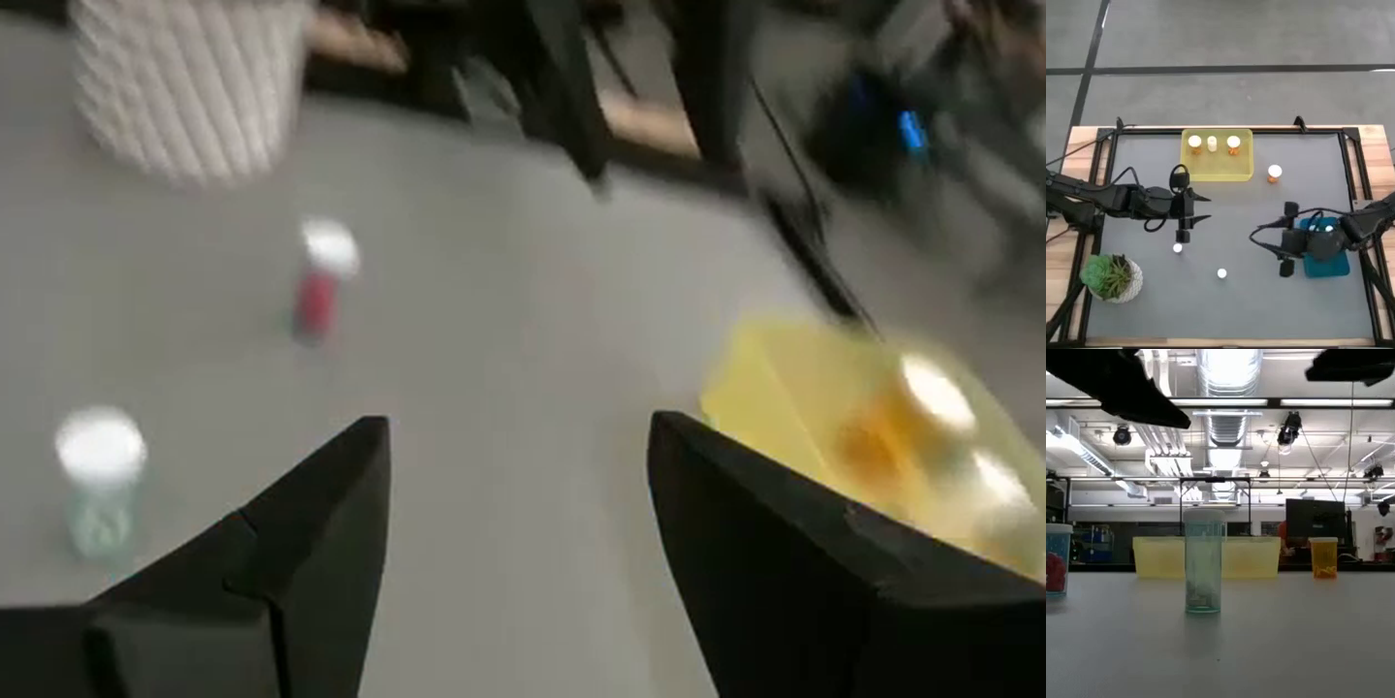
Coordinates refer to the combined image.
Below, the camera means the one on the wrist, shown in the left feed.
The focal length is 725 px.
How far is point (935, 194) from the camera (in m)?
3.451
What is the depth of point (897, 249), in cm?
299.8
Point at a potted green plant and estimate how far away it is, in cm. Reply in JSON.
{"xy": [194, 55], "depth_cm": 39.2}
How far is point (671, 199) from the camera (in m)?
0.649
